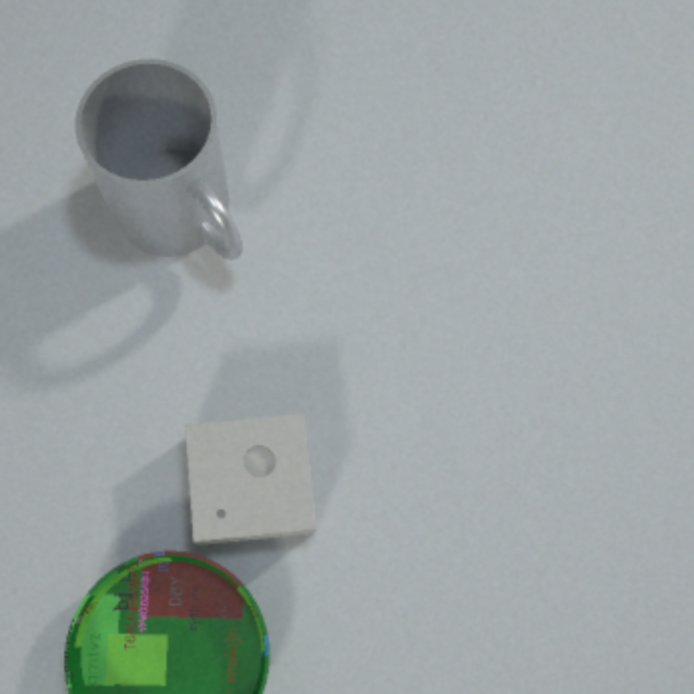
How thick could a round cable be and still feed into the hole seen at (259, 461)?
~0.7 inches
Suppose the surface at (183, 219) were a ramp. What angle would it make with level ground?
~90°
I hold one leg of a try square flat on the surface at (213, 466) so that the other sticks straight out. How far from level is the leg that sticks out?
~90°
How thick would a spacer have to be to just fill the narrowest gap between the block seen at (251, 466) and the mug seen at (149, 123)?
~3.7 inches
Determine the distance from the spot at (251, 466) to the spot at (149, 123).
~8.7 inches
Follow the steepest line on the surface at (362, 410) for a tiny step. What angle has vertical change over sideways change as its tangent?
~0°
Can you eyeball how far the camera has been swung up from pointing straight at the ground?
~18°
